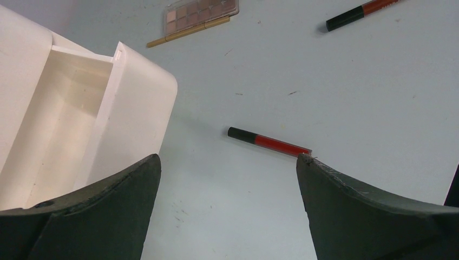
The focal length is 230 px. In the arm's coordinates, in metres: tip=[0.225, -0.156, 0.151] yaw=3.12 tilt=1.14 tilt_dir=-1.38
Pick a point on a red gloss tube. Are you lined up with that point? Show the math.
Red gloss tube: pixel (244, 135)
Going straight down, the gripper lands at: (278, 168)
Gap right in the picture ≈ -0.037 m
Gap up in the picture ≈ 0.041 m
Picture right, in the arm's axes = (cos(yaw), sin(yaw)) = (cos(3.12), sin(3.12)) = (-1.000, 0.022)
Picture up, in the arm's axes = (-sin(yaw), cos(yaw)) = (-0.022, -1.000)
Move = gap right · picture right + gap up · picture up = -0.037 · (-1.000, 0.022) + 0.041 · (-0.022, -1.000) = (0.036, -0.042) m
Goal = tip + move = (0.225, -0.156) + (0.036, -0.042) = (0.261, -0.198) m
Length of the move = √(0.036² + (-0.042)²) = 0.055 m
Lined up (within 0.02 m)? 0.055 ≥ 0.02, so no
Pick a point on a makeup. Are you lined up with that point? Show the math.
Makeup: pixel (354, 14)
Going straight down, the gripper lands at: (278, 168)
Gap right in the picture ≈ 0.098 m
Gap up in the picture ≈ 0.168 m
Picture right, in the arm's axes = (cos(yaw), sin(yaw)) = (cos(3.12), sin(3.12)) = (-1.000, 0.022)
Picture up, in the arm's axes = (-sin(yaw), cos(yaw)) = (-0.022, -1.000)
Move = gap right · picture right + gap up · picture up = 0.098 · (-1.000, 0.022) + 0.168 · (-0.022, -1.000) = (-0.102, -0.166) m
Goal = tip + move = (0.225, -0.156) + (-0.102, -0.166) = (0.123, -0.322) m
Length of the move = √((-0.102)² + (-0.166)²) = 0.195 m
Lined up (within 0.02 m)? 0.195 ≥ 0.02, so no
